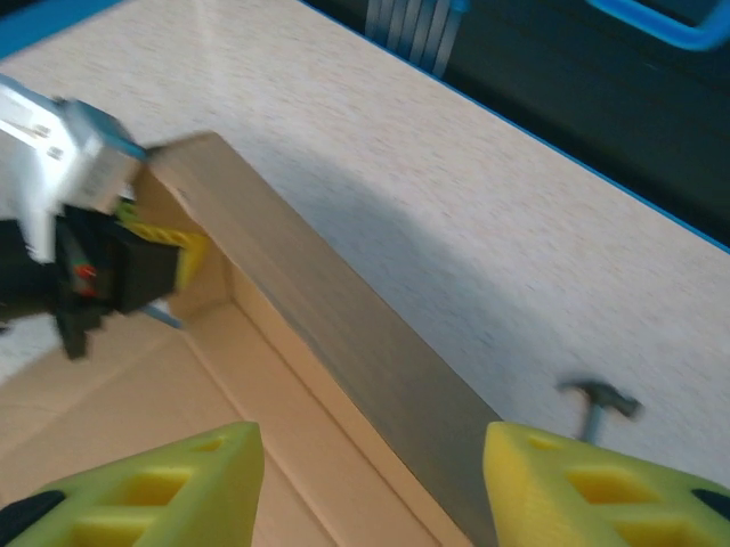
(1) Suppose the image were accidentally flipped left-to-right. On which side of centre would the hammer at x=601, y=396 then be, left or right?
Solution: left
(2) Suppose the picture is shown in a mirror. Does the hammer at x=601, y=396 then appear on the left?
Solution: yes
